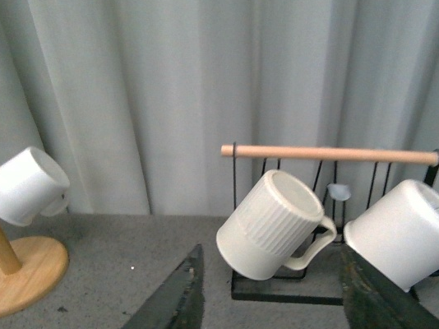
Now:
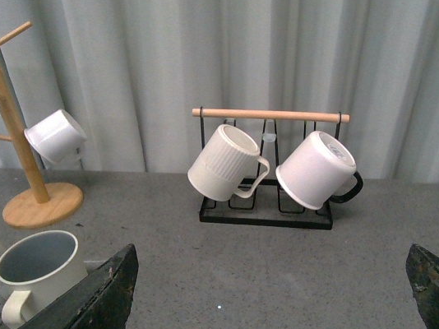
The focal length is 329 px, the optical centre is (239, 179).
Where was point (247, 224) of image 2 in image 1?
[299, 302]
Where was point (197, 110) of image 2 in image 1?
[229, 148]
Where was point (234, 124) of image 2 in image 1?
[279, 164]
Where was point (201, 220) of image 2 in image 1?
[234, 297]
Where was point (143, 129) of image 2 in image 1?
[146, 161]
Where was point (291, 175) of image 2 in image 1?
[372, 245]
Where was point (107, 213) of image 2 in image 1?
[101, 286]
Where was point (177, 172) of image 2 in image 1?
[193, 214]
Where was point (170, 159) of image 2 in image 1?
[182, 198]
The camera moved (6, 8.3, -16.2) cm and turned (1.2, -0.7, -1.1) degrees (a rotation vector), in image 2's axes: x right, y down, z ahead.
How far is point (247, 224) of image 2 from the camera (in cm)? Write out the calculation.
Same point in image 1: (299, 302)
Lens distortion: small
With the camera's turn undone = (299, 302) rotated by (-1.2, 0.7, 1.1) degrees = (301, 311)
Disparity in y = 311 - 224 = 87 px
Pixels from centre = 311 - 179 = 132 px
Depth = (focal length × move down - pixels from centre × move ahead) / disparity = (329 × 8.3 - 132 × (-16.2)) / 87 = (2730.7 - (-2138.4)) / 87 = 4869.1 / 87 = 56.0 cm
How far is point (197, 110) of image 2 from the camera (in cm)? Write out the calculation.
Same point in image 1: (229, 148)
Lens distortion: small
With the camera's turn undone = (229, 148) rotated by (-1.2, 0.7, 1.1) degrees = (234, 155)
Disparity in y = 155 - 110 = 45 px
Pixels from centre = 155 - 179 = -24 px
Depth = (focal length × move down - pixels from centre × move ahead) / disparity = (329 × 8.3 - (-24) × (-16.2)) / 45 = (2730.7 - 388.8) / 45 = 2341.9 / 45 = 52.0 cm
